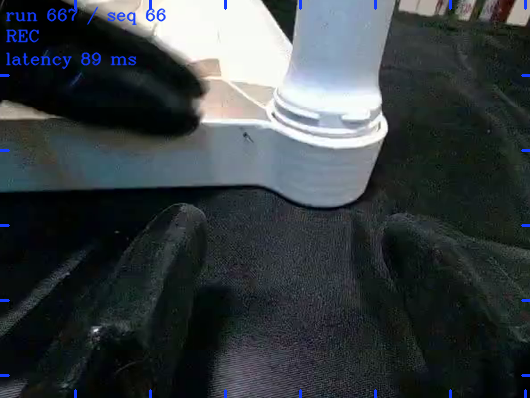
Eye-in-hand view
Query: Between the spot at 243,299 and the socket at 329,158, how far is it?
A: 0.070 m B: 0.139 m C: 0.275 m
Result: A
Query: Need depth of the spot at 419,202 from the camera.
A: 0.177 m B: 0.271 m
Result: A
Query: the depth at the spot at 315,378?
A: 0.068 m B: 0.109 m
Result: B
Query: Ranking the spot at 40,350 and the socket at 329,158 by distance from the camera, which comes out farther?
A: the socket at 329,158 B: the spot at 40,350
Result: A
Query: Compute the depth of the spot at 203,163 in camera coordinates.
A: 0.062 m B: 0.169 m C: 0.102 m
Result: B
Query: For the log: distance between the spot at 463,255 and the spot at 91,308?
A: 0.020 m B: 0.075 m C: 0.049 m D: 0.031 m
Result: B
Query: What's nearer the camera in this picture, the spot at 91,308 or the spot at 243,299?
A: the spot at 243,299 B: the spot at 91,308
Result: B
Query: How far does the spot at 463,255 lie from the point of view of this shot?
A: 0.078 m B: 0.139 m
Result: A
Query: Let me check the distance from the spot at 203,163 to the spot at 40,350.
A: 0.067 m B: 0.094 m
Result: B
